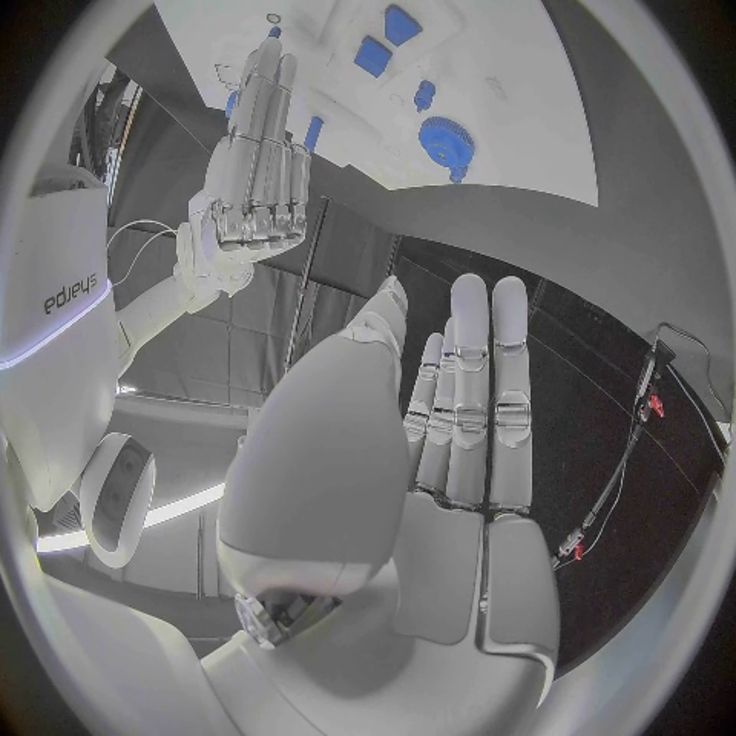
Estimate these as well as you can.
Quick one: depth of the spot at (x=446, y=230), in cm? Round it. 48 cm.
Tell which is farther away: the spot at (x=393, y=178) or the spot at (x=226, y=361). The farther one is the spot at (x=226, y=361).
is the spot at (x=215, y=313) nearer to camera compared to the spot at (x=359, y=140) No.
i need the depth for the spot at (x=410, y=246)
Give it in cm. Round it. 102 cm, roughly.
The spot at (x=239, y=431): more than 320 cm from the lens or not? No.
